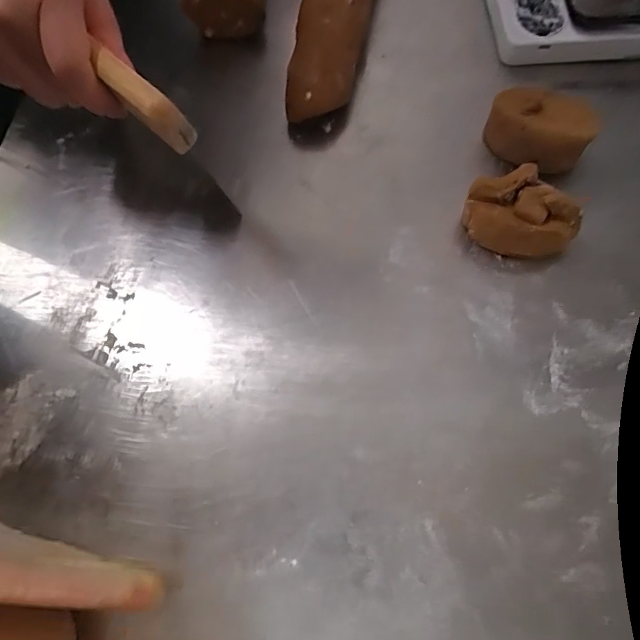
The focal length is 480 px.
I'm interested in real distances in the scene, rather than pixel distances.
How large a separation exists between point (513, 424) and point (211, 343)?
187 mm

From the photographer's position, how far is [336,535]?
0.261m

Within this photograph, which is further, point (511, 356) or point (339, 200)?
point (339, 200)

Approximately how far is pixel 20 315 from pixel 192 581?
0.201 metres

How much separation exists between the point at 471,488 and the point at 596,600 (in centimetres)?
7.7

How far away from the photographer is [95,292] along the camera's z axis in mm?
320

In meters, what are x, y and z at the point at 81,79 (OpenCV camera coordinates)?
(-0.122, -0.123, 0.248)

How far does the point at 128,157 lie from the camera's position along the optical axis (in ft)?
1.205

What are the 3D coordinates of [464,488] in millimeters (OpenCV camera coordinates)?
(79, 93, 266)

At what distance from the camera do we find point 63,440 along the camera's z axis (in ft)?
0.934

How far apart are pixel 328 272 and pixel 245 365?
8.1 cm

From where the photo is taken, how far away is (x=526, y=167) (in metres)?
0.294

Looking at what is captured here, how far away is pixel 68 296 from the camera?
320 mm

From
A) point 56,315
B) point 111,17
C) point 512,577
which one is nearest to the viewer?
point 512,577

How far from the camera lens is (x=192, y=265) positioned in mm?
324

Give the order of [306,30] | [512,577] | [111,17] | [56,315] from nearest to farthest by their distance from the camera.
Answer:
[512,577], [111,17], [56,315], [306,30]

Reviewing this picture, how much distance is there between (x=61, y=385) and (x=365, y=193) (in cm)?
23.8

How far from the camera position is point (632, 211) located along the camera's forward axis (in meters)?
0.348

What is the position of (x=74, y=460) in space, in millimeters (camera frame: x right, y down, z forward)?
(-143, 82, 281)

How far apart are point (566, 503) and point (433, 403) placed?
0.281 ft

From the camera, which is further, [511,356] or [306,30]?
[306,30]

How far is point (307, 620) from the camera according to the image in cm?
24.6

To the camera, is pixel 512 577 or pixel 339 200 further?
pixel 339 200
